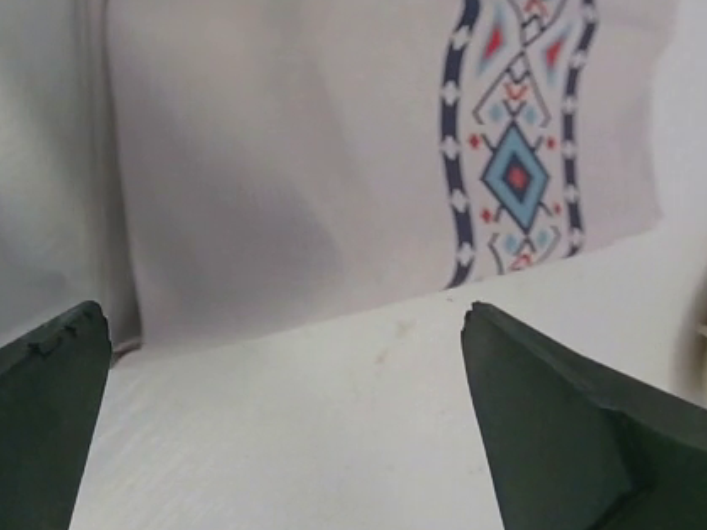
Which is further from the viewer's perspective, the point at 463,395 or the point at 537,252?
the point at 463,395

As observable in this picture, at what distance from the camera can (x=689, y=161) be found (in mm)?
399

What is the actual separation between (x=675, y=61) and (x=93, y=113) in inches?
12.31

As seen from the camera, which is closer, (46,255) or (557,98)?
(46,255)

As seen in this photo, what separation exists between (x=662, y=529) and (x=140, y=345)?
127 millimetres

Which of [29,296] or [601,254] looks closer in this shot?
[29,296]

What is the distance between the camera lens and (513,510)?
0.12m

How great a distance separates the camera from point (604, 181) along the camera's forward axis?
0.30 m

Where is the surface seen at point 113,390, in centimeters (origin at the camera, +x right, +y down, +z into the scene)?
(-6.4, 3.4, 17.2)

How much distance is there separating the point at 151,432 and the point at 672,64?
0.31 metres

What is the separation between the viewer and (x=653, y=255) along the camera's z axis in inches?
15.84

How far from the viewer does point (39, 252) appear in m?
0.15

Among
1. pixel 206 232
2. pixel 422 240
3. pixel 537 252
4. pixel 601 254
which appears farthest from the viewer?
pixel 601 254

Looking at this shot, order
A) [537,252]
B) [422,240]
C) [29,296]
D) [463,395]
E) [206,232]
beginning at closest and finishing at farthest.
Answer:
[29,296] → [206,232] → [422,240] → [537,252] → [463,395]

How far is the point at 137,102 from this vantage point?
14.9cm

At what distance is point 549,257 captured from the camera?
0.27 meters

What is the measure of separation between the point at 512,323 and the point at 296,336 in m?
0.10

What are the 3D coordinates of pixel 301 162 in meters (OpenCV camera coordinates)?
(-0.015, -0.029, 0.187)

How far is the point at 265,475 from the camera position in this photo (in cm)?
22.4

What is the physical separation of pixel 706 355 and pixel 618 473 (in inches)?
19.85

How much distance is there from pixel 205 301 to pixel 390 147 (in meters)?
0.08

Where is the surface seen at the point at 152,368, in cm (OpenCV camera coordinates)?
(-5.6, 2.9, 17.9)

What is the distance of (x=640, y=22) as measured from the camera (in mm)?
299
